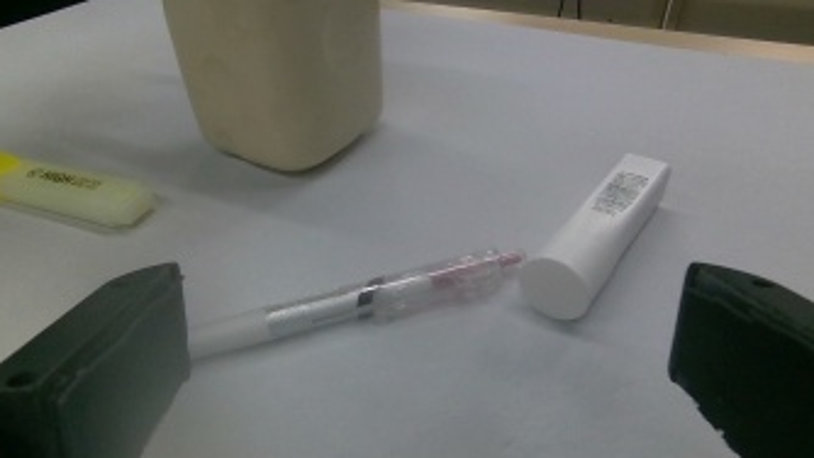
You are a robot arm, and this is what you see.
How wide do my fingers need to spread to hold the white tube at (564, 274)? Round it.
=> 2 cm
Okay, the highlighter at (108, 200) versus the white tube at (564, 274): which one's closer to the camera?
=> The white tube
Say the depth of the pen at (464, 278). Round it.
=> 19 cm
